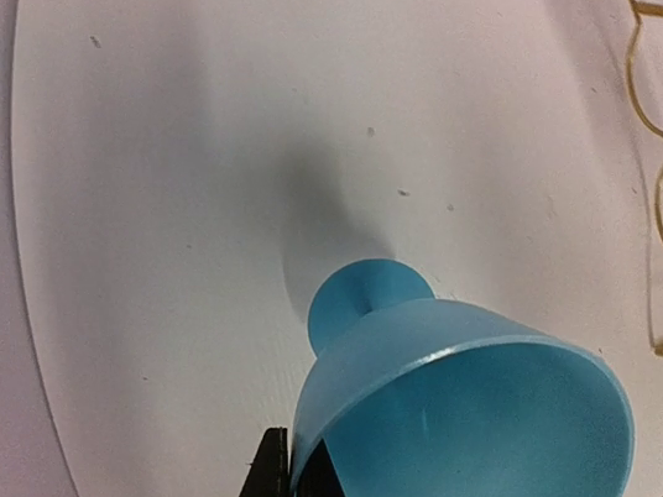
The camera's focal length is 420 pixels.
which is deeper the point at (x=186, y=74) or the point at (x=277, y=437) the point at (x=186, y=74)
i need the depth for the point at (x=42, y=84)
Answer in centimeters. No need to be exact. Write numbers in words. twenty-eight centimetres
What's the z-distance of the point at (x=68, y=492) from the camera? Answer in centimeters. No need to be exact. Write numbers in words. twenty-eight centimetres
How far apart, point to point, are the point at (x=311, y=293) and the point at (x=387, y=33)? Answer in centimeters. No need to be exact. Write numbers in words. twenty centimetres
Need to know if the point at (x=334, y=484) is further from the camera than the point at (x=387, y=33). True or false? false
